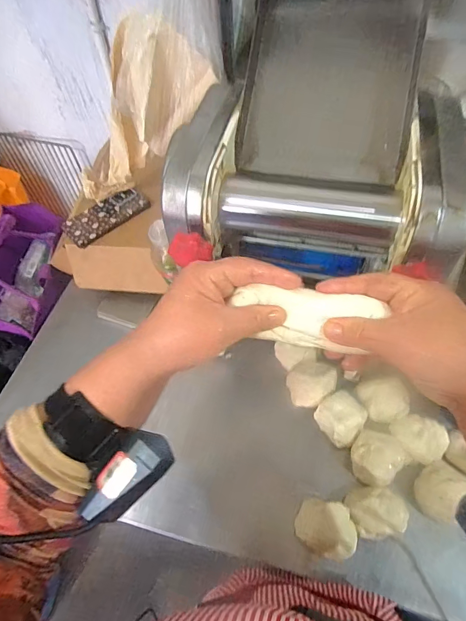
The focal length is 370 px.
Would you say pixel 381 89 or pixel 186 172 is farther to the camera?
pixel 381 89

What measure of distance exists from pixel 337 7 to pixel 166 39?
20.9 cm

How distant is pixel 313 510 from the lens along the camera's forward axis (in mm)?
466

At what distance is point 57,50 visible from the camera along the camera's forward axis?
33.16 inches

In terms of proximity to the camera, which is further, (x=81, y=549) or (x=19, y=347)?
(x=81, y=549)

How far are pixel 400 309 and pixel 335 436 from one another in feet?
1.06

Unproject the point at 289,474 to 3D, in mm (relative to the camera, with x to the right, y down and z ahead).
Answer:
(98, 288, 632)

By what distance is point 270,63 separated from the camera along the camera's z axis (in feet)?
1.49

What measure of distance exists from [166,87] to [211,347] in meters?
0.41

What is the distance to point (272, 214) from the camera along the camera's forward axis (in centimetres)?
41.4

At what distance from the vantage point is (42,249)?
895 millimetres

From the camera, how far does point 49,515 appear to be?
0.25 m

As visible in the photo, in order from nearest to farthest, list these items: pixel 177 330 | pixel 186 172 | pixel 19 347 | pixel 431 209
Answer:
pixel 177 330 → pixel 431 209 → pixel 186 172 → pixel 19 347

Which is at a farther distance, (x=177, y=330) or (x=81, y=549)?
(x=81, y=549)

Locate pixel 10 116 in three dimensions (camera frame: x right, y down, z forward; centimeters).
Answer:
(-61.5, -53.6, 101.8)

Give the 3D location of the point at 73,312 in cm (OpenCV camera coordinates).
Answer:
(-30.3, 0.5, 69.3)

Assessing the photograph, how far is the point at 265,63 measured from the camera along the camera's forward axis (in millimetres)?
452

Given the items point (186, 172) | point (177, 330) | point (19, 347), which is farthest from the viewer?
point (19, 347)

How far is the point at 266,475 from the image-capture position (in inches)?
25.13

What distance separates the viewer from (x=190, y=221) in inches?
14.47

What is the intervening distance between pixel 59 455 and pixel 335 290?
0.23 m

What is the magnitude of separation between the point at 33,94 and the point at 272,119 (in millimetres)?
832

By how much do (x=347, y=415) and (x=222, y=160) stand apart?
0.39m
